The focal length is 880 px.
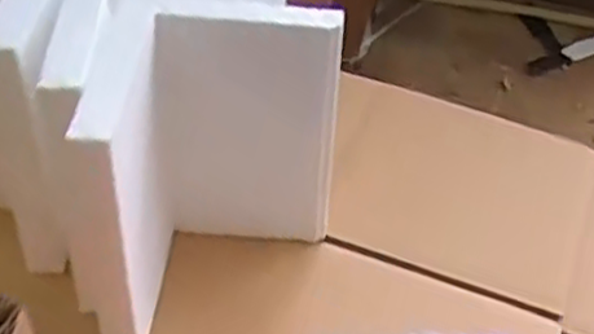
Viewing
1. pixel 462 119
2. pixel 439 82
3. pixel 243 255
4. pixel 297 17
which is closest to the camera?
pixel 297 17

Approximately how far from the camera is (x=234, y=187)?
1.737 ft

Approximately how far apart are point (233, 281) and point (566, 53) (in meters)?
0.53

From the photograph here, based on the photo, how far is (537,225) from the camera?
0.71 meters

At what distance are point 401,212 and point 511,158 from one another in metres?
0.12

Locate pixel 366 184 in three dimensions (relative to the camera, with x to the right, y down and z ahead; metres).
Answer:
(0.060, 0.015, 0.752)

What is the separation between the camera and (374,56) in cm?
86.9

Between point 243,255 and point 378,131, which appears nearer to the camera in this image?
point 243,255

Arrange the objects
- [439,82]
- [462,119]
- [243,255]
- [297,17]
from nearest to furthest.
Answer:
1. [297,17]
2. [243,255]
3. [462,119]
4. [439,82]

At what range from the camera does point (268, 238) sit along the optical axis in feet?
1.83

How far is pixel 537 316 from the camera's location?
545 mm

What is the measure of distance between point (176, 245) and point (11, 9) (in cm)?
18.2

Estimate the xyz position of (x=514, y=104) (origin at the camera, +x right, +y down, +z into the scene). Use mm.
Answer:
(206, -60, 829)

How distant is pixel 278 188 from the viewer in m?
0.53

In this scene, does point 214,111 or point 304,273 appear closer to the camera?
point 214,111

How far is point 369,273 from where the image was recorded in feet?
1.85

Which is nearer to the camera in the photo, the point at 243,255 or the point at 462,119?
the point at 243,255

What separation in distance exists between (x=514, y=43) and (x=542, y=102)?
0.311 ft

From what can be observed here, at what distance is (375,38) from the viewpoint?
85.0 centimetres

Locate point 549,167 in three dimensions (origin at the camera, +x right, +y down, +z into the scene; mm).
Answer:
(195, 1, 673)

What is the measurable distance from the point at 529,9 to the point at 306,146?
0.51m

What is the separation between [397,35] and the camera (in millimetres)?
842
